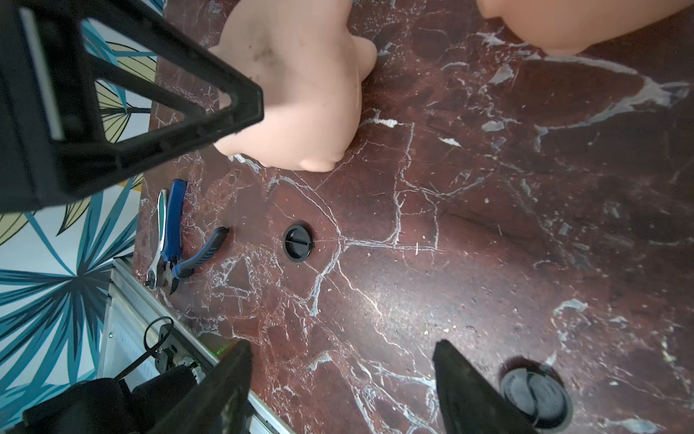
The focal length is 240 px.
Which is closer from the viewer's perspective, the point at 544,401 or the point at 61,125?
the point at 61,125

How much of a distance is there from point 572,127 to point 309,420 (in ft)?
1.031

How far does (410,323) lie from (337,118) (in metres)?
0.156

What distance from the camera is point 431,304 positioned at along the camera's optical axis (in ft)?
0.618

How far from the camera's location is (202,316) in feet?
1.103

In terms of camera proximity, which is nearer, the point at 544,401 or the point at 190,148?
the point at 190,148

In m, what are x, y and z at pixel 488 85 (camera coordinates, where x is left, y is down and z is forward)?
(-0.103, -0.083, 0.169)

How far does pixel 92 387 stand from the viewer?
0.785 ft

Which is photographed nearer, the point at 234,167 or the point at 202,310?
the point at 234,167

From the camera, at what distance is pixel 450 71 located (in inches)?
7.12

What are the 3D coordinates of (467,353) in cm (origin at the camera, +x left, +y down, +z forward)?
(-9.2, 9.5, 17.6)

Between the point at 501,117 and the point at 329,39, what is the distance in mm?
123

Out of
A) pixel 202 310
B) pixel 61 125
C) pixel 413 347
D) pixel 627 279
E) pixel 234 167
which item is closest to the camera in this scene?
pixel 61 125

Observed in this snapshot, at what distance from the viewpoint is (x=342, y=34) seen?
150 mm

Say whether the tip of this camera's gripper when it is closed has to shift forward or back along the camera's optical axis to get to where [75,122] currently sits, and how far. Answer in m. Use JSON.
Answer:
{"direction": "back", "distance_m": 0.027}

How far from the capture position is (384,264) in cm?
20.7

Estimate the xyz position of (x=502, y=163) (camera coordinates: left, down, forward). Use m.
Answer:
(-0.110, -0.032, 0.165)

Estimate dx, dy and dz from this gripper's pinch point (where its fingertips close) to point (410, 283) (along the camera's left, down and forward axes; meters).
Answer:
(-0.055, 0.002, 0.101)

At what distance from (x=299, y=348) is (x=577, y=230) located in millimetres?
245

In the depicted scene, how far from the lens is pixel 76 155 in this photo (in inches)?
2.65

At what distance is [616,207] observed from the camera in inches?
5.47

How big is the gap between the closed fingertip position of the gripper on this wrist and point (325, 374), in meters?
0.171

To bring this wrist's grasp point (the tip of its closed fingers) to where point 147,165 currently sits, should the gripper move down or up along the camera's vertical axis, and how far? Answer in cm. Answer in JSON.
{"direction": "up", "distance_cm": 6.6}

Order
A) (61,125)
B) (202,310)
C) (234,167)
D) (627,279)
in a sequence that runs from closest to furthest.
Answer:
(61,125) → (627,279) → (234,167) → (202,310)

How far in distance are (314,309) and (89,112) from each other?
21.3cm

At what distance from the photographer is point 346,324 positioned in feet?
0.739

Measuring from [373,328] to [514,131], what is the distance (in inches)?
6.93
